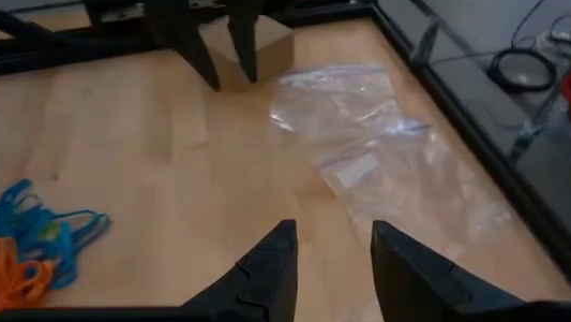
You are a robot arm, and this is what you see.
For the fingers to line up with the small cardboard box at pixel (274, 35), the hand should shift 1.7 inches left.
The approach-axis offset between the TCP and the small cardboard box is 16.5 inches.
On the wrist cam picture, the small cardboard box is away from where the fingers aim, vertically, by 2.6 inches up.
